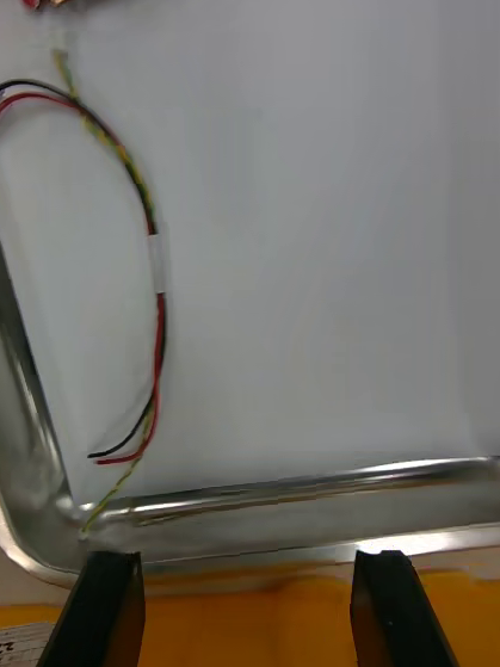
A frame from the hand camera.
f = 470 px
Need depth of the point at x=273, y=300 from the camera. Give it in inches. Looks like 7.8 inches.
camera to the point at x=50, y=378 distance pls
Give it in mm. Depth: 212 millimetres.
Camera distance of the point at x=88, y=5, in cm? Roughly 17.2 centimetres from the viewpoint.
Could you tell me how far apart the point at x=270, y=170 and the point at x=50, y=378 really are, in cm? About 13.3 centimetres apart.
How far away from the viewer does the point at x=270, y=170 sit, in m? Looks like 0.185 metres.
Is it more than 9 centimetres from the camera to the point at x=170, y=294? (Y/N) Y
